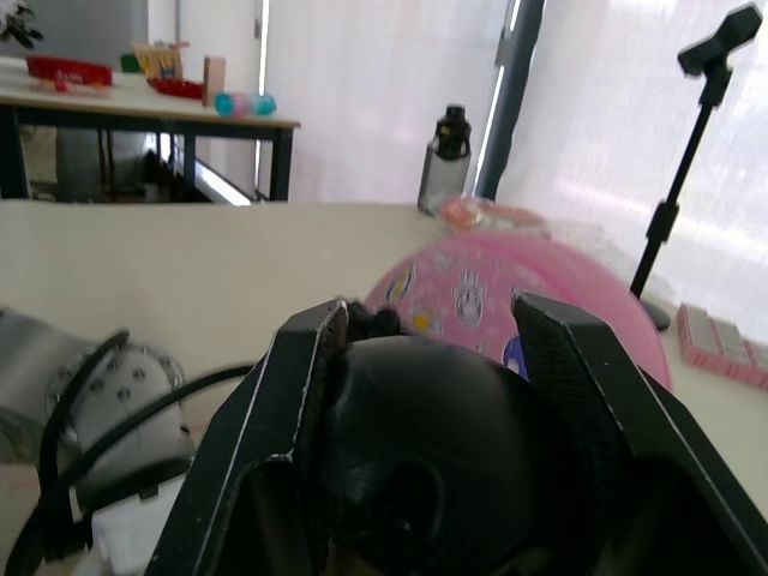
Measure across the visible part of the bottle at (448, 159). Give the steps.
True size ≈ 8.4 cm
Edge pixels: (426, 156), (469, 163)
Size in the image = √((469 − 426)² + (163 − 156)²) = 44 px
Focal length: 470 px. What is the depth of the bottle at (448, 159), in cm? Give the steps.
Depth = focal length × true size / size in the image = 470 × 8.4 / 44 = 89.7 cm
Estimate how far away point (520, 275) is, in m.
0.213
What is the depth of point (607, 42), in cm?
87.2
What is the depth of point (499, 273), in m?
0.216
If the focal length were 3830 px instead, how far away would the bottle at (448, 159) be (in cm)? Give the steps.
Depth = focal length × true size / size in the image = 3830 × 8.4 / 44 = 731.2 cm
